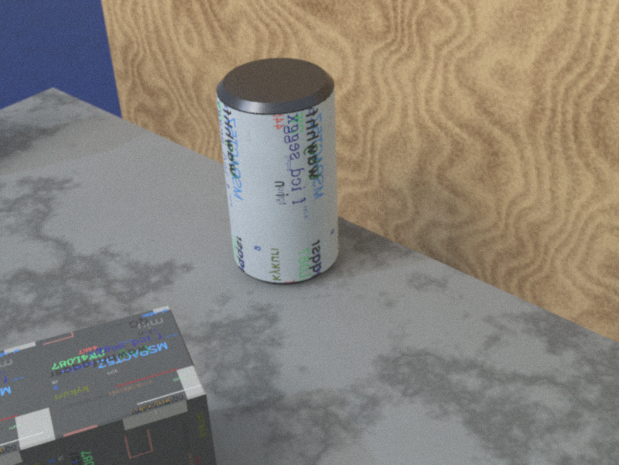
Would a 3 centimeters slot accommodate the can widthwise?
No
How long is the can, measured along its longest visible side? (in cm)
13.2
